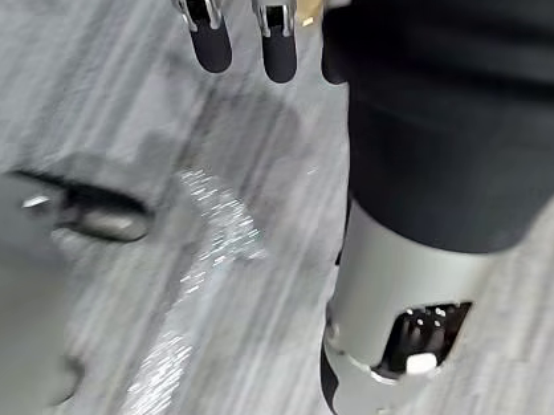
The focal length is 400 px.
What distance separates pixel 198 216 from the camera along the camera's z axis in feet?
2.085

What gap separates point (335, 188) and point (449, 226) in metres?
0.587

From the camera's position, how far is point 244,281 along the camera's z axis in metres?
0.647

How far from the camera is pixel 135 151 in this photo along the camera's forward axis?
623mm

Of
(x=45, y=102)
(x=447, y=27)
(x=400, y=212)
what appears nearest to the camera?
(x=447, y=27)

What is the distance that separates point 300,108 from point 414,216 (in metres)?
0.578

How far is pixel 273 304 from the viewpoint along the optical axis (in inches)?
25.89

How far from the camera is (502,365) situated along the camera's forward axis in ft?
2.297

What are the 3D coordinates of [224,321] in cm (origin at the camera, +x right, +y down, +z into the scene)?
(-7.6, 17.2, 64.9)

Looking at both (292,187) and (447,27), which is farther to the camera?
(292,187)

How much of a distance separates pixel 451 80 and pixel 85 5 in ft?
2.251

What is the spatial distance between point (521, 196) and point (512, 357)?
2.608 feet

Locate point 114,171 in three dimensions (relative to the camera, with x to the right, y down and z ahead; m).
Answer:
(-0.230, -0.054, 0.615)

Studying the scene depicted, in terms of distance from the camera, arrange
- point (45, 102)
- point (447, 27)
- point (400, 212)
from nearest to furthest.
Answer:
point (447, 27)
point (400, 212)
point (45, 102)

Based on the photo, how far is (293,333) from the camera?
0.661 meters

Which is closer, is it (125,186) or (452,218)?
(452,218)

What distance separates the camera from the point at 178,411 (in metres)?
0.639

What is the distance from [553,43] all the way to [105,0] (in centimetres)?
69.9

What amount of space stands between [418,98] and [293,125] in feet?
1.911

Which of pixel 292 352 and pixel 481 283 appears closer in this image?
pixel 481 283

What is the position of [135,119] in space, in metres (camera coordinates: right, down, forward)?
(-0.205, -0.132, 0.619)

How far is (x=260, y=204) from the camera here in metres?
0.635

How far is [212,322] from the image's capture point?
0.647 meters
